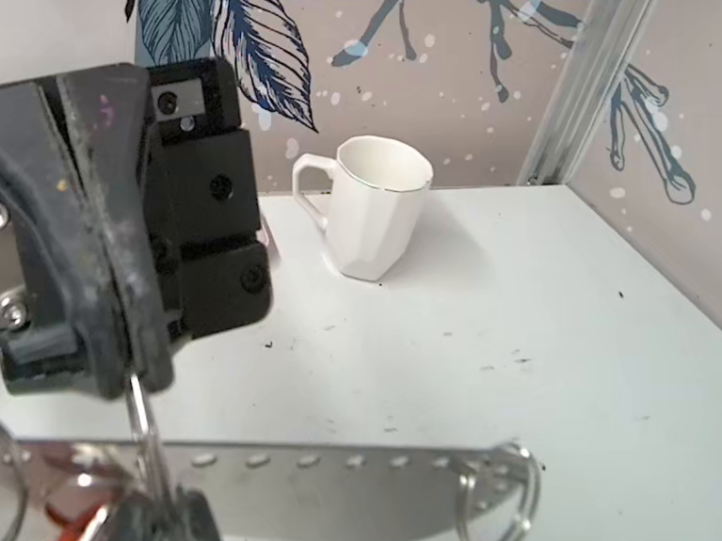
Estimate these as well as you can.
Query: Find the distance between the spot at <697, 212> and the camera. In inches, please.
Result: Approx. 31.1 inches
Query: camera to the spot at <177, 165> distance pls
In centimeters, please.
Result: Approx. 16.8 centimeters
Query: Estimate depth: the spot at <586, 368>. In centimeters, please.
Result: Approx. 64.8 centimeters
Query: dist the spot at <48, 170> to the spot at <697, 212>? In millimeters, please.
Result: Approx. 787 millimeters
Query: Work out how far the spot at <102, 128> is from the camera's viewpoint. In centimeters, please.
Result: Approx. 11.7 centimeters
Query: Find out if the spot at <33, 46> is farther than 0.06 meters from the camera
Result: Yes
